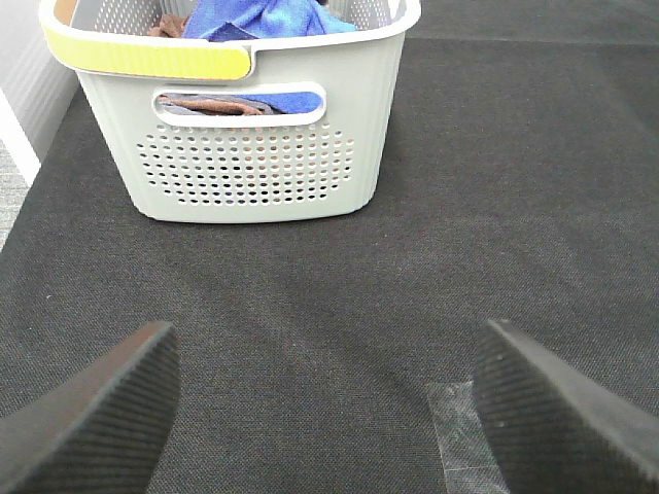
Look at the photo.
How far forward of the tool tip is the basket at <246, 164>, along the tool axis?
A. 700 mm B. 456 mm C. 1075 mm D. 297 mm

D.

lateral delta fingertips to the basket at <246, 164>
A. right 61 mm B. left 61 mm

B.

